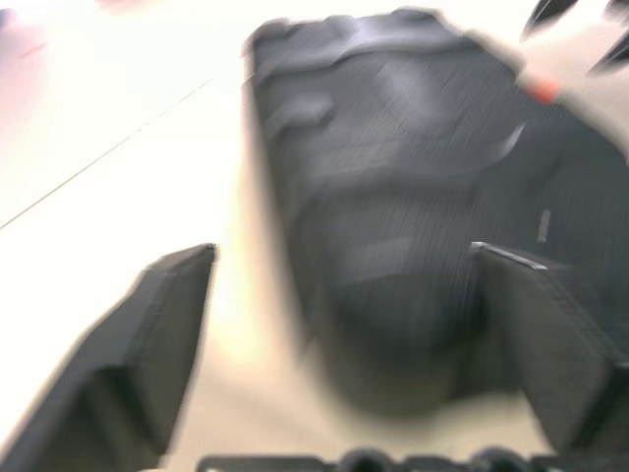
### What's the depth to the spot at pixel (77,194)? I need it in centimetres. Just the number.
22.7

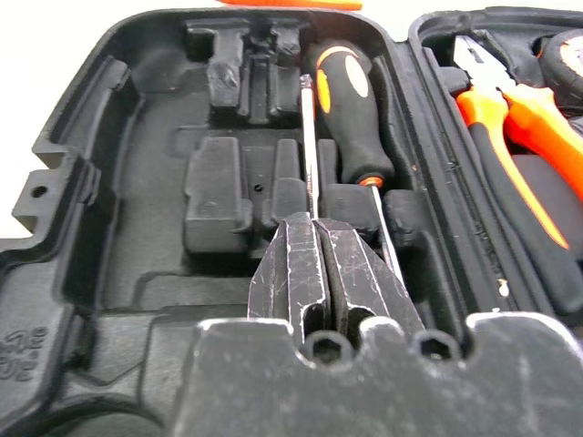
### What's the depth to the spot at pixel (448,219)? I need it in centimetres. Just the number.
11.4

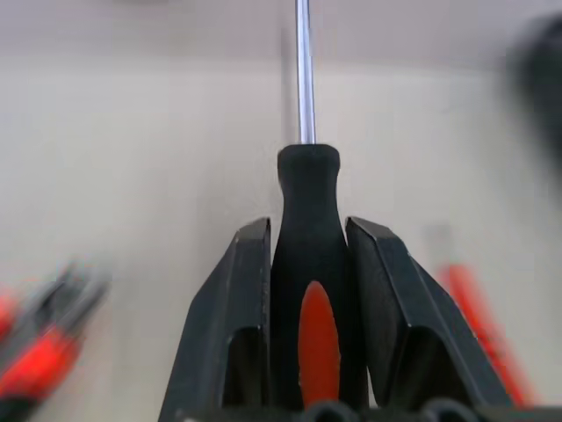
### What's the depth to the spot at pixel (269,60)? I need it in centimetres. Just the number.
14.8

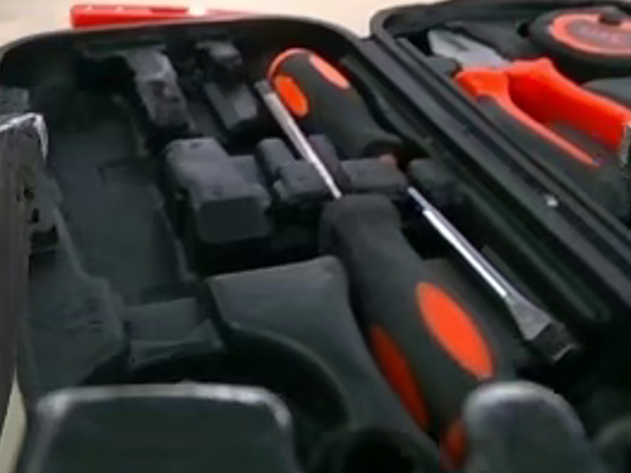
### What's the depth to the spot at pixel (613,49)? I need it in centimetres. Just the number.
37.1

